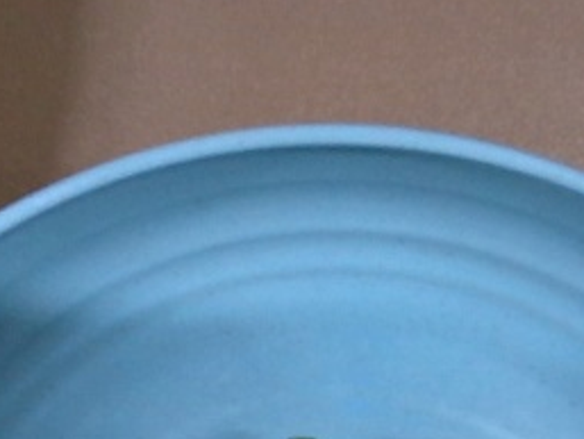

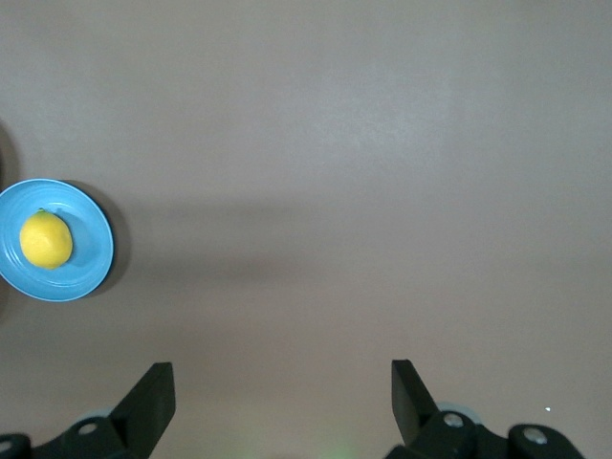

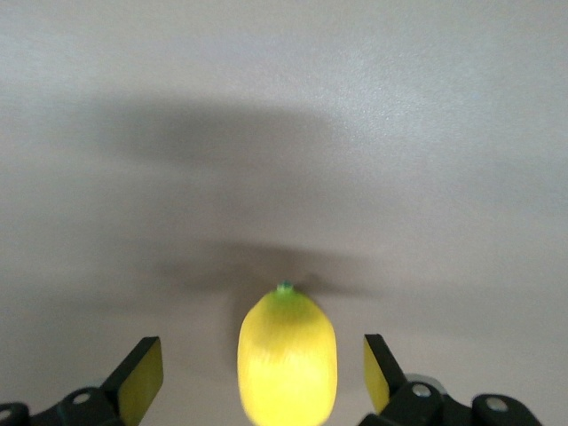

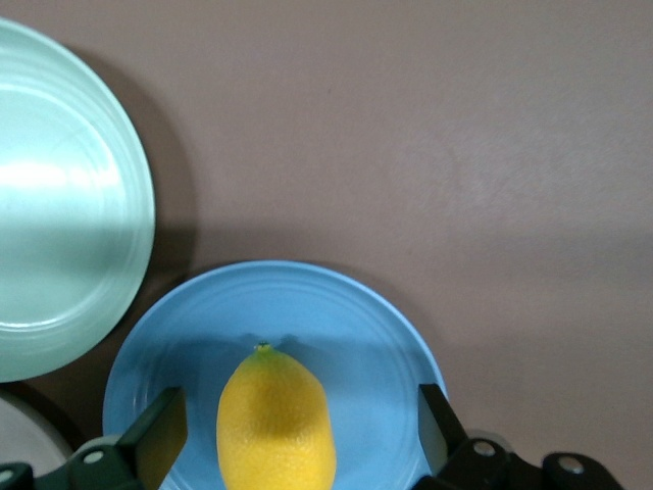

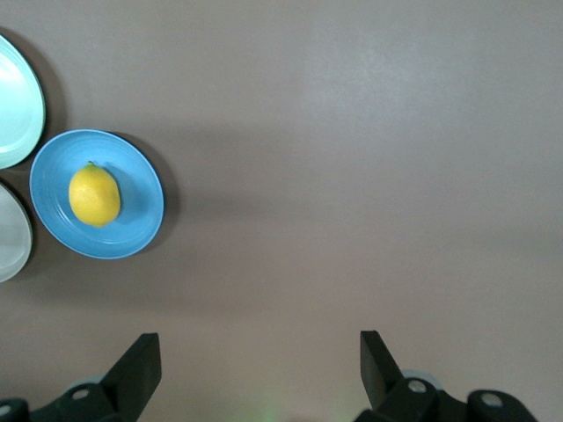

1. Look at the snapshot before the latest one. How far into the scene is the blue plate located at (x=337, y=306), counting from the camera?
Estimated at 22.4 cm.
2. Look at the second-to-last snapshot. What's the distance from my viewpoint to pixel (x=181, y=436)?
I'd say 14.5 cm.
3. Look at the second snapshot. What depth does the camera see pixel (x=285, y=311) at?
62.1 cm, roughly.
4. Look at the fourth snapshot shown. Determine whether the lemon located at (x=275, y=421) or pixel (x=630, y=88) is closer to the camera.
The closer one is the lemon located at (x=275, y=421).
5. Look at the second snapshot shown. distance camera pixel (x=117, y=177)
Roughly 57.9 cm.
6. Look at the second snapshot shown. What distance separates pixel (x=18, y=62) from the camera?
54.6 cm, roughly.
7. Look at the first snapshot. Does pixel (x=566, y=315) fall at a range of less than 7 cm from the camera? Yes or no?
no
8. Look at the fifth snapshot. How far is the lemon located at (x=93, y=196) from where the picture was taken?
It's 45.5 cm away.
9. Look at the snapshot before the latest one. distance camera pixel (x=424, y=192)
About 23.1 cm from the camera.
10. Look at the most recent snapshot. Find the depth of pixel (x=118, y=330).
59.4 cm, roughly.
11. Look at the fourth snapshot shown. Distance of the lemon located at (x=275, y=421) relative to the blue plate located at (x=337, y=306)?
Roughly 6.9 cm in a straight line.
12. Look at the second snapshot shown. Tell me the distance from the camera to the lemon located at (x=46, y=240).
Roughly 53.3 cm from the viewpoint.
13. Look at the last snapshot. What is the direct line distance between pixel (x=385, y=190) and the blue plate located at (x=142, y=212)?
They're about 36.9 cm apart.
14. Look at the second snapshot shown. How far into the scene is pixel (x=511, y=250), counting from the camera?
It's 60.1 cm away.
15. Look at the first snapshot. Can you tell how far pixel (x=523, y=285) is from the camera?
About 13.1 cm.
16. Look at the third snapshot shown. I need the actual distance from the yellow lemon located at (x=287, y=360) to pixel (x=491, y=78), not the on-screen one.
Straight line: 18.9 cm.
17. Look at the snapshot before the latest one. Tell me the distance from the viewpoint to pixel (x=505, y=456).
Looks like 10.1 cm.
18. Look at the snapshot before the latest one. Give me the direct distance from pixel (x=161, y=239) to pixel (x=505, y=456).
It comes to 20.8 cm.
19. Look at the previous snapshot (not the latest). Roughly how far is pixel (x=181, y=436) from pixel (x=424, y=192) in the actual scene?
I'd say 17.3 cm.
